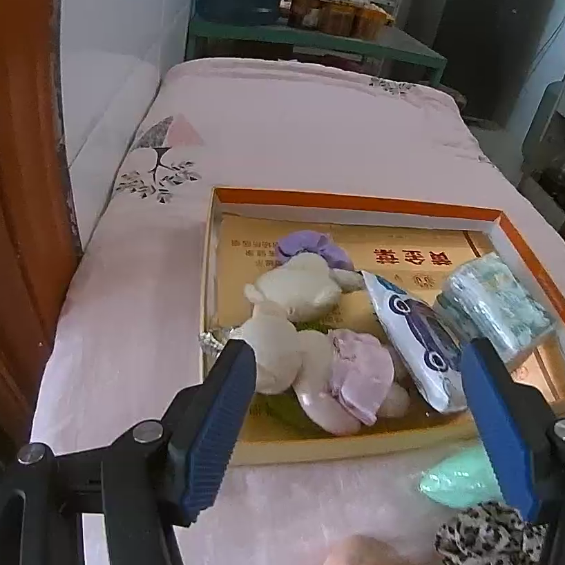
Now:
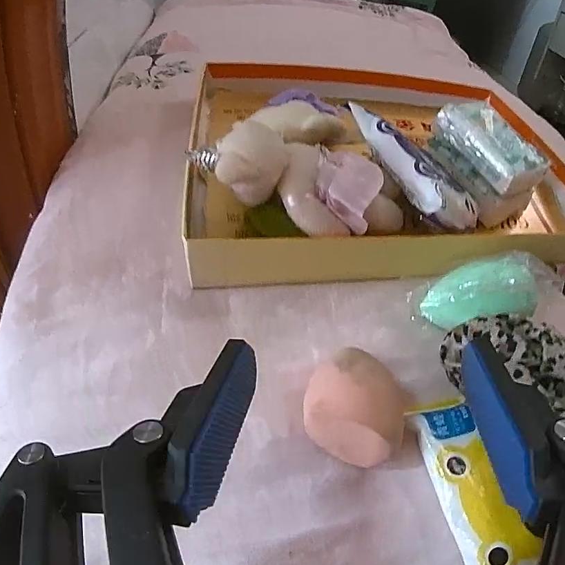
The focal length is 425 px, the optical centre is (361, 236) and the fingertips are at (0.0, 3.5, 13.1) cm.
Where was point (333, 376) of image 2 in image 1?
out of view
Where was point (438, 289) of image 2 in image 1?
[438, 470]
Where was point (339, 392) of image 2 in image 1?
out of view
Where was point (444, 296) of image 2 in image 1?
[443, 479]
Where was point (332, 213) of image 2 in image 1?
[344, 409]
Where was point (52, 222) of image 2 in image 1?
[65, 378]
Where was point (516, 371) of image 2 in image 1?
[498, 561]
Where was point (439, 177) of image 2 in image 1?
[447, 365]
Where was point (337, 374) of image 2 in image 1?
out of view
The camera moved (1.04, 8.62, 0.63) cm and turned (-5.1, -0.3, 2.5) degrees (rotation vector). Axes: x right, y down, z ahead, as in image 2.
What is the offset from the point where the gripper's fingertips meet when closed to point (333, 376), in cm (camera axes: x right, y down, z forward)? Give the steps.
Match in image 1: out of view, so can't triangulate
Depth by eye: about 15.1 cm
Right of the camera: about -1.1 cm
Down from the camera: about 5.1 cm
From the fingertips = (right, down, depth) - fingertips = (-1.1, 5.1, 15.1) - (0.0, 3.5, 13.1) = (-1.1, 1.6, 2.0) cm
Is that point where the fingertips would close? no
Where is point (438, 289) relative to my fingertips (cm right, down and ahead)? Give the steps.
Match in image 1: (438, 470)
Lens distortion: too large to triangulate
Depth by eye: about 21.3 cm
Right of the camera = (x - centre x) * depth / focal length = (438 - 361) * 21.3 / 425 = 3.9 cm
Down from the camera = (y - centre y) * depth / focal length = (289 - 236) * 21.3 / 425 = 2.7 cm
From the fingertips = (right, down, depth) - fingertips = (3.9, 2.7, 21.3) - (0.0, 3.5, 13.1) = (3.9, -0.8, 8.2) cm
Is that point where the fingertips would close? no
